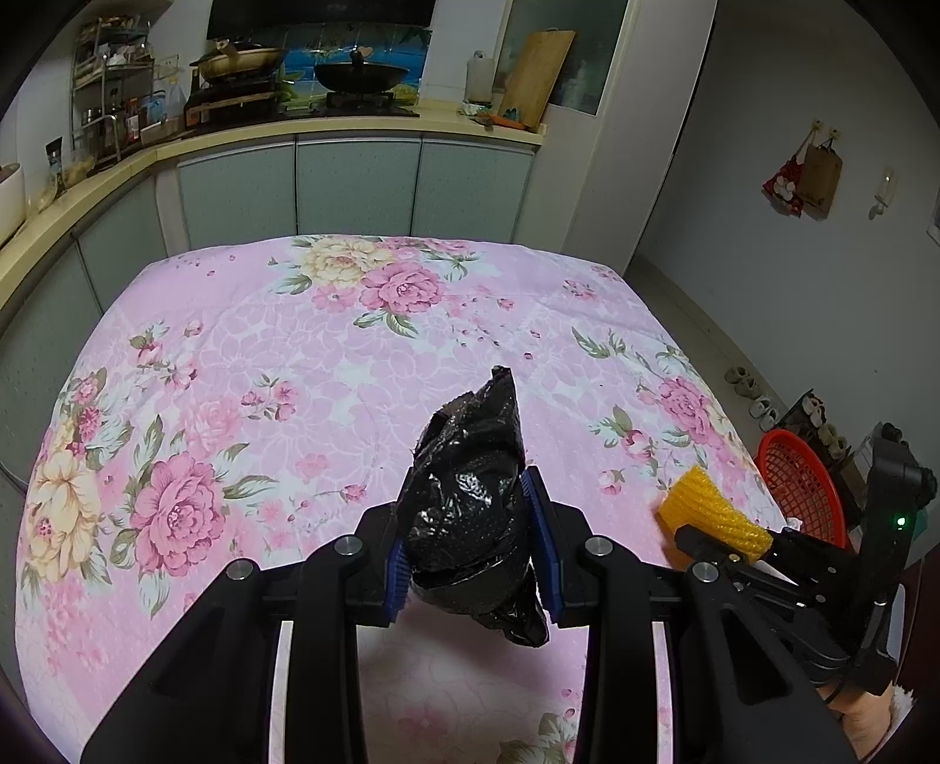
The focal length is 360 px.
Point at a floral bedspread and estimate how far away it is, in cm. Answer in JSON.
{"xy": [252, 396], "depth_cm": 22.4}
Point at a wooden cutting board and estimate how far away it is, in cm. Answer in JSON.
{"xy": [530, 96], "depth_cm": 87.8}
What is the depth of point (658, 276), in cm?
215.5
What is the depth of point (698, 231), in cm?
177.1
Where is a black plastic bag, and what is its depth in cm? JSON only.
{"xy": [462, 502], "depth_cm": 7.8}
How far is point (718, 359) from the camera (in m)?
1.70
